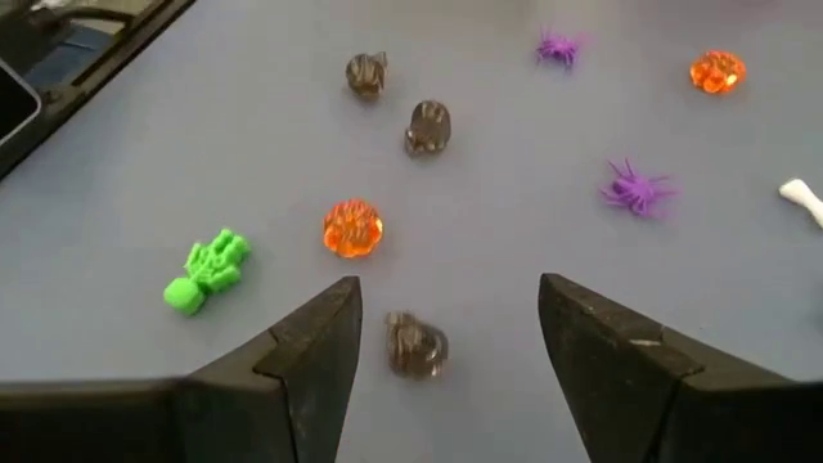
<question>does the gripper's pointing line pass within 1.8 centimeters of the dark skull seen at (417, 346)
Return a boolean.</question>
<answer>false</answer>
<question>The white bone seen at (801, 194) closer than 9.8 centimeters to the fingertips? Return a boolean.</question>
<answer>false</answer>
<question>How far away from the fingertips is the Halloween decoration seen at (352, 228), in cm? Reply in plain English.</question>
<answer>Straight-line range from the fingertips to the Halloween decoration seen at (352, 228): 7 centimeters.</answer>
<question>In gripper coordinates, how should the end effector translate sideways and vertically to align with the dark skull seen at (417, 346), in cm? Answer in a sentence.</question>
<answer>The in-plane displacement from the gripper axis to the dark skull seen at (417, 346) amounts to 1 centimeter to the left and 3 centimeters down.</answer>
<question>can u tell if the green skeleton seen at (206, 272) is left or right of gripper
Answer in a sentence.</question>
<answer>Relative to the gripper, the green skeleton seen at (206, 272) is on the left.</answer>
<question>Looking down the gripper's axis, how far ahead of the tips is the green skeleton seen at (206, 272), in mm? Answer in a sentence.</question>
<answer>Ignoring sideways offset, the green skeleton seen at (206, 272) is ahead of the fingertips along the gripper's pointing direction by 42 millimeters.</answer>
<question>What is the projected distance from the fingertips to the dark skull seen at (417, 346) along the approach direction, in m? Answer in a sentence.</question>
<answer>The axial distance from the jaws to the dark skull seen at (417, 346) is 0.02 meters.</answer>
